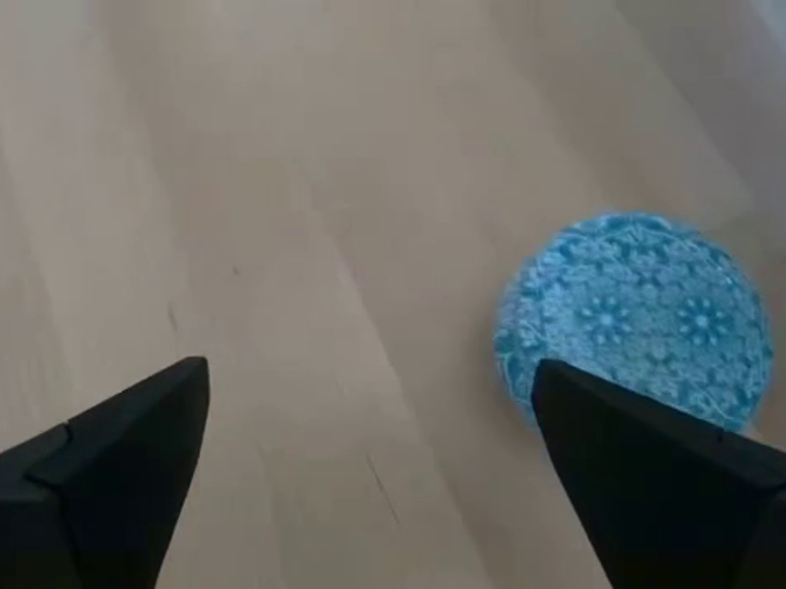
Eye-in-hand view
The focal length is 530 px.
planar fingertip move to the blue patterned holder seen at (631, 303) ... 6.5 cm to the right, then 0.7 cm up
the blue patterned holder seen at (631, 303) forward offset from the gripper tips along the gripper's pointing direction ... 2.7 cm
